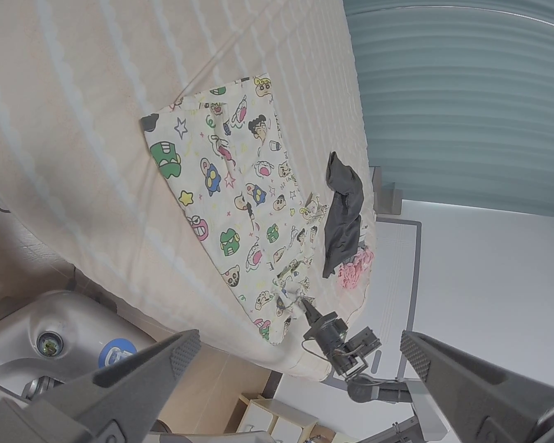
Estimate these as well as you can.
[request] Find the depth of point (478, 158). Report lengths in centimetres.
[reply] Around 124 centimetres.
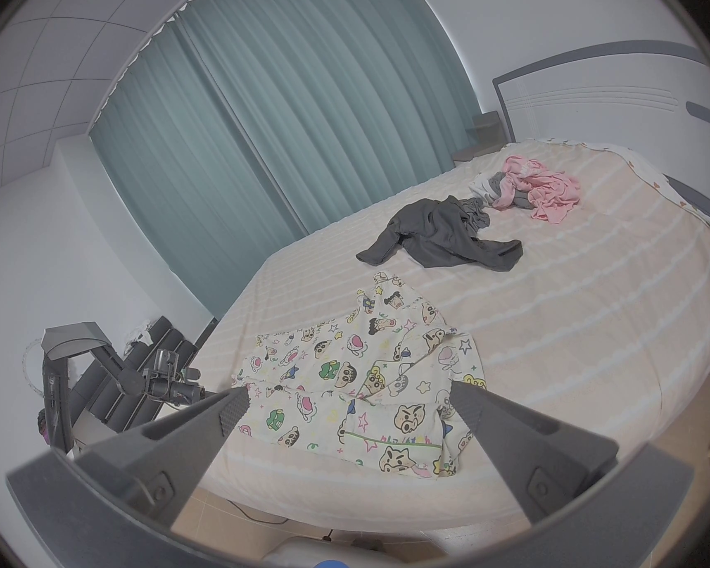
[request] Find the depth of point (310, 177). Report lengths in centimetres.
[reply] Around 151 centimetres.
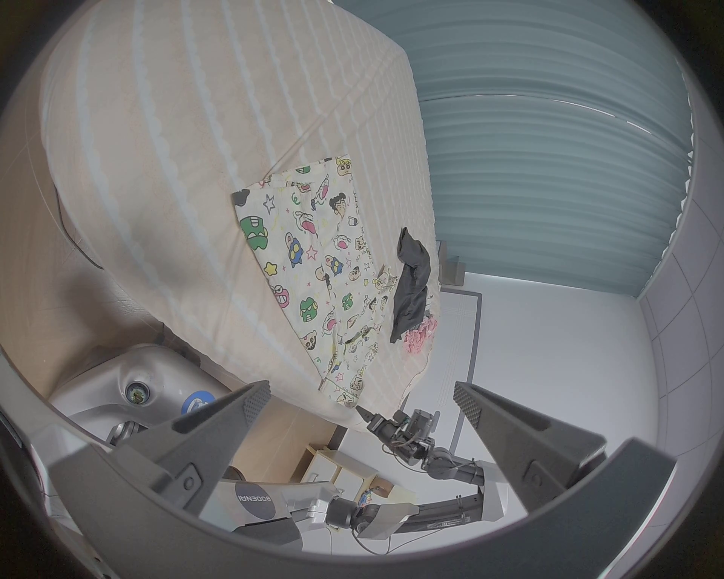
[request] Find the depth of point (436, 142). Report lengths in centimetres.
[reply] Around 119 centimetres.
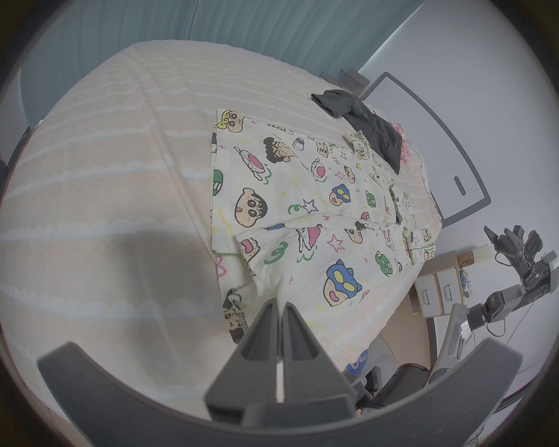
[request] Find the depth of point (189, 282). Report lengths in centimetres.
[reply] Around 12 centimetres.
